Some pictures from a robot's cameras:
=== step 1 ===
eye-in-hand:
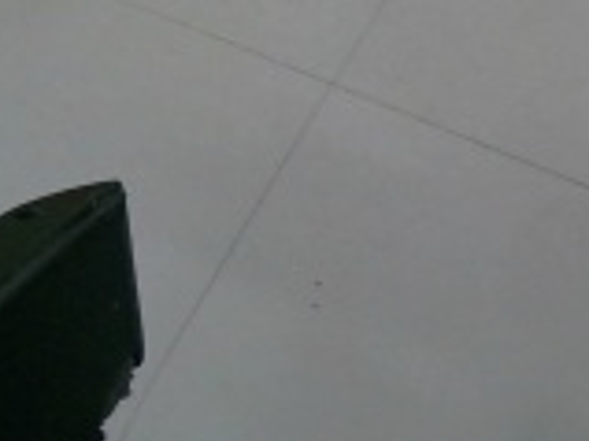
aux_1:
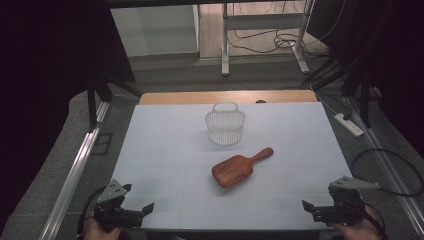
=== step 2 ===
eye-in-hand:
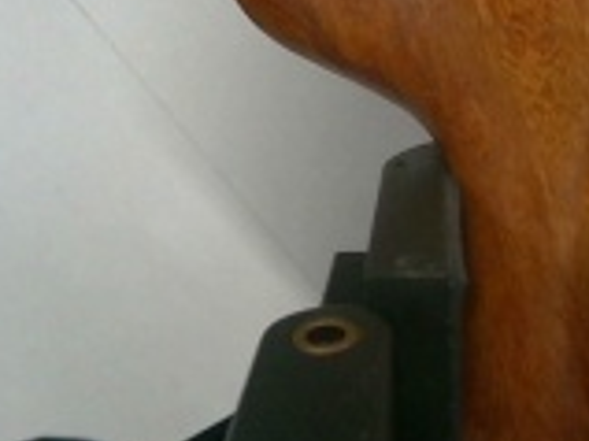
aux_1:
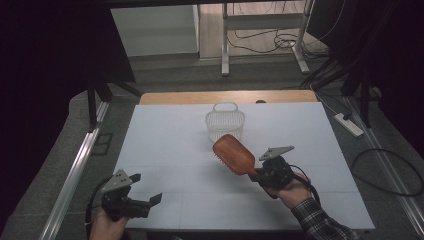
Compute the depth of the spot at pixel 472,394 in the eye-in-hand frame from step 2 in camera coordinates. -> roughly 3.2 inches
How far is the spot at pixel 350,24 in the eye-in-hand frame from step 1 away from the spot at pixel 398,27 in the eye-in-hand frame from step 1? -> roughly 0.5 inches
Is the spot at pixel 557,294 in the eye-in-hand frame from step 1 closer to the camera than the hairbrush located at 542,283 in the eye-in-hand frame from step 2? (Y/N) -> N
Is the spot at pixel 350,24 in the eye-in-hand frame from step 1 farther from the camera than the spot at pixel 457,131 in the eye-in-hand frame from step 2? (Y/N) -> Y
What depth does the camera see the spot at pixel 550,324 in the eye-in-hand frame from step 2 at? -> roughly 3.1 inches
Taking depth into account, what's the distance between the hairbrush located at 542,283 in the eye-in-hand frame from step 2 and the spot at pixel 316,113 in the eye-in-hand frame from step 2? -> roughly 4.7 inches
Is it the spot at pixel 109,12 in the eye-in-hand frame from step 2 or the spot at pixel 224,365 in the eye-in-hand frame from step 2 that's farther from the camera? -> the spot at pixel 109,12 in the eye-in-hand frame from step 2
